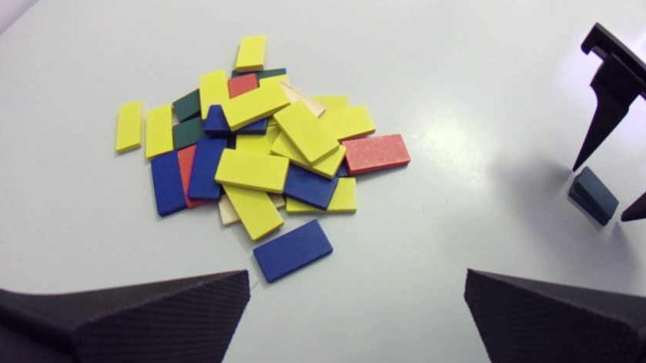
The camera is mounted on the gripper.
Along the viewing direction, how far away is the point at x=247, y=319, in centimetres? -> 18.5 centimetres
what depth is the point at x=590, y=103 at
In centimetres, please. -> 25.8 centimetres
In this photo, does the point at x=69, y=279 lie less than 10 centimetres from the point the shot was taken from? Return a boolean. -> False
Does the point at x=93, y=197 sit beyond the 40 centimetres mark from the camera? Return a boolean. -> False
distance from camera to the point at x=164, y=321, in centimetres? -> 6.7 centimetres
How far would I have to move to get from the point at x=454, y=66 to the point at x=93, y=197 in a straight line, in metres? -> 0.299 metres
